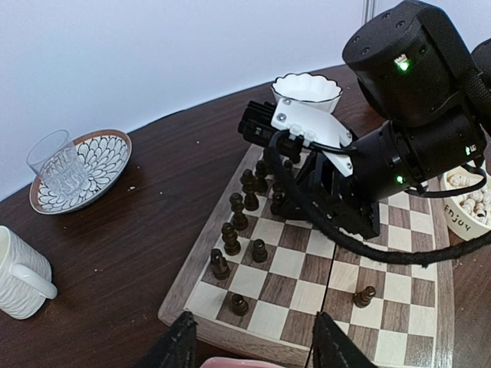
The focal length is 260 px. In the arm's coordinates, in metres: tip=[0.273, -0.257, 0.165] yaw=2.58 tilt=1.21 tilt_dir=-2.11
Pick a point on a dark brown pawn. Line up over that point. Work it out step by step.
Dark brown pawn: pixel (229, 234)
Spot straight below the gripper: (263, 363)
Gap right in the image ~ -0.029 m
Gap up in the image ~ 0.110 m
Image right, in the arm's axes = (cos(yaw), sin(yaw)) = (cos(2.58), sin(2.58)) = (-0.846, 0.533)
Image up, in the arm's axes = (-sin(yaw), cos(yaw)) = (-0.533, -0.846)
Move = gap right * image right + gap up * image up = -0.029 * (-0.846, 0.533) + 0.110 * (-0.533, -0.846) = (-0.034, -0.109) m
Goal = tip + move = (0.273, -0.257) + (-0.034, -0.109) = (0.239, -0.366) m
Distance to move = sqrt((-0.034)**2 + (-0.109)**2) = 0.114 m
Lined up already (within 0.02 m)? 0.114 >= 0.02, so no
